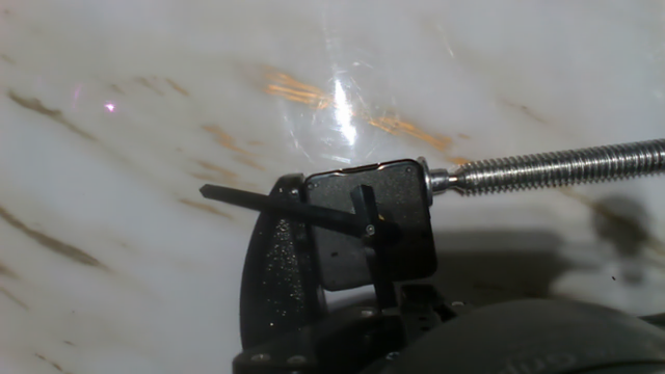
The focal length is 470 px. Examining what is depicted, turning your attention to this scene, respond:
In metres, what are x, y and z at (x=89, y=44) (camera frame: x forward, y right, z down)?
(0.244, -0.129, -0.075)

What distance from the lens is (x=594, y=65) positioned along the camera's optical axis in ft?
0.76

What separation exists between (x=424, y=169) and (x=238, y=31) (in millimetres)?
118

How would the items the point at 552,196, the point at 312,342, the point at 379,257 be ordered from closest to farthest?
the point at 312,342 → the point at 379,257 → the point at 552,196

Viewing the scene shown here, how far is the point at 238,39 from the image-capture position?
24.1 centimetres

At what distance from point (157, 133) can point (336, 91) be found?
0.311 ft

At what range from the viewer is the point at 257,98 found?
24.1 cm

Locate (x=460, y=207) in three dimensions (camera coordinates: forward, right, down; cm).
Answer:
(23.7, 6.1, 0.9)

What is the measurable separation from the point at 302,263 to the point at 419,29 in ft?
0.42

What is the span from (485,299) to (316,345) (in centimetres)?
14.7

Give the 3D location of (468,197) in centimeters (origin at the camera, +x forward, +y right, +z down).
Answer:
(23.6, 6.5, 0.4)

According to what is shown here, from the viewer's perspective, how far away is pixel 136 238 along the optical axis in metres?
0.24

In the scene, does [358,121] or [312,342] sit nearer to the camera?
[312,342]

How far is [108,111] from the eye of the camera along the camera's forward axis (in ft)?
0.80

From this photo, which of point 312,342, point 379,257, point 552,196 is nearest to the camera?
point 312,342

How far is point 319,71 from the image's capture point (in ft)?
0.79

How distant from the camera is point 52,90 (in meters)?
0.24

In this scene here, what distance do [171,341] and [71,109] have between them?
0.430 feet

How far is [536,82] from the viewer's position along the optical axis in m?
0.23

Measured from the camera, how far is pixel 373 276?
21.4 centimetres

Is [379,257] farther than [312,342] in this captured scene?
Yes

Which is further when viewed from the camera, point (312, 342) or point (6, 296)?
point (6, 296)

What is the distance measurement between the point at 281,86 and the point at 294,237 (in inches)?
3.07
